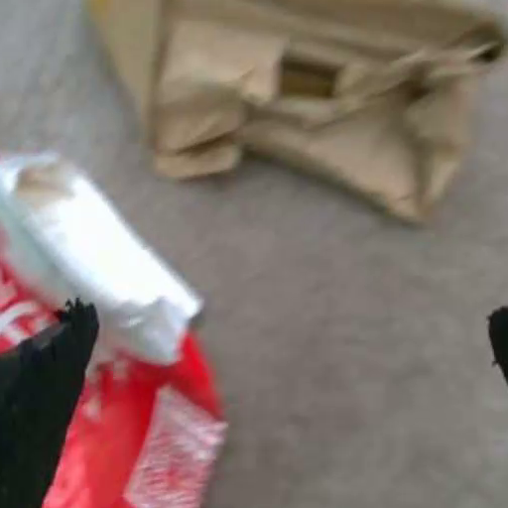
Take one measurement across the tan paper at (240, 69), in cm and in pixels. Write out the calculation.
Actual span ≈ 15.4 cm
Edge pixels: (106, 44), (470, 112)
Apparent span = √((470 − 106)² + (112 − 44)²) = 370 px
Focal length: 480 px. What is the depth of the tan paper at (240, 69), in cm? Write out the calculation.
Distance from the camera = focal length × actual span / apparent span = 480 × 15.4 / 370 = 20.0 cm
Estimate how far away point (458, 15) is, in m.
0.178
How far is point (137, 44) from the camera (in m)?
0.193
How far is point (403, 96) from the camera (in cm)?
20.0
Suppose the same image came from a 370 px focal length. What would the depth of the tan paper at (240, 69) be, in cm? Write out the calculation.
Distance from the camera = focal length × actual span / apparent span = 370 × 15.4 / 370 = 15.4 cm
